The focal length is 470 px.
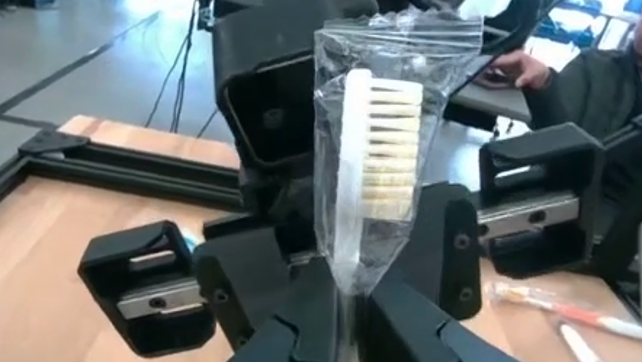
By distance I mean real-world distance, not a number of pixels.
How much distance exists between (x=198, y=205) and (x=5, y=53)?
10.298ft

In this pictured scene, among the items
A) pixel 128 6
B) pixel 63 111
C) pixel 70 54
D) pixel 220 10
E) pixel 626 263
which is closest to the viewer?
pixel 626 263

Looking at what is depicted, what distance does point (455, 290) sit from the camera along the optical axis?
0.157 metres

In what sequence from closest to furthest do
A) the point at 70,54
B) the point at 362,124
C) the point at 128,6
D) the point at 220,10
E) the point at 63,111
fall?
the point at 362,124 → the point at 220,10 → the point at 63,111 → the point at 70,54 → the point at 128,6

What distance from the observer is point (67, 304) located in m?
0.377

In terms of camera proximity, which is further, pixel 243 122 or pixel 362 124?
pixel 243 122

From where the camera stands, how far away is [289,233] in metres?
0.167

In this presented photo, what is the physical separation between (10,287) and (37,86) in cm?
267.4

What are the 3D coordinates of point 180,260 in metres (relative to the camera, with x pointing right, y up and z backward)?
(-0.051, -0.029, -0.169)

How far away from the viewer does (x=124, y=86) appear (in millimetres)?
2863

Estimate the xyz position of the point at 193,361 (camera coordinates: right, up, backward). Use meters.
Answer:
(-0.100, -0.142, -0.361)

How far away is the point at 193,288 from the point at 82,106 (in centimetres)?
268.7

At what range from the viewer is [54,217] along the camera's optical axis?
0.468 m

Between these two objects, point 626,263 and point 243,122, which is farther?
point 626,263

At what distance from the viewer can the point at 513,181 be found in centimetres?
17.1

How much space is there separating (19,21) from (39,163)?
3.832m

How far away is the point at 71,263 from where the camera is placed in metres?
0.419

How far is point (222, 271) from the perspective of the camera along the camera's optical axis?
146 millimetres

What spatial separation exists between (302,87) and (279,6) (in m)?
0.030

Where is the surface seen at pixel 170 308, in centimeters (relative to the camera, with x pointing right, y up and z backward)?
(-5.5, -4.7, -16.9)

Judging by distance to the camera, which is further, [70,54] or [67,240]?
[70,54]

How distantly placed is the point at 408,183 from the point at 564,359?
465 millimetres

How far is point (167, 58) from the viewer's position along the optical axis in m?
3.474
